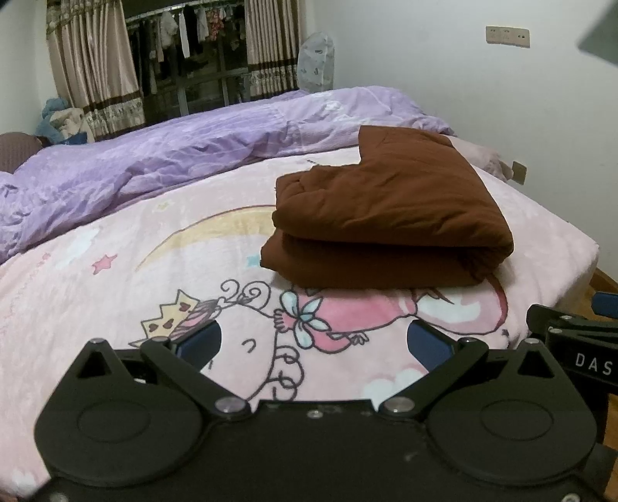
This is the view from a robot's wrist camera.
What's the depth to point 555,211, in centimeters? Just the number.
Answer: 98.8
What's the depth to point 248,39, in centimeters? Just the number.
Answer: 200.0
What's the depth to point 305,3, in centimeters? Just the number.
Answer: 201.5
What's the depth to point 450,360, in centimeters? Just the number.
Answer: 7.6
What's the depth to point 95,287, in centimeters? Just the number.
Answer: 33.9
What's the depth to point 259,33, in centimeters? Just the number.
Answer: 198.4
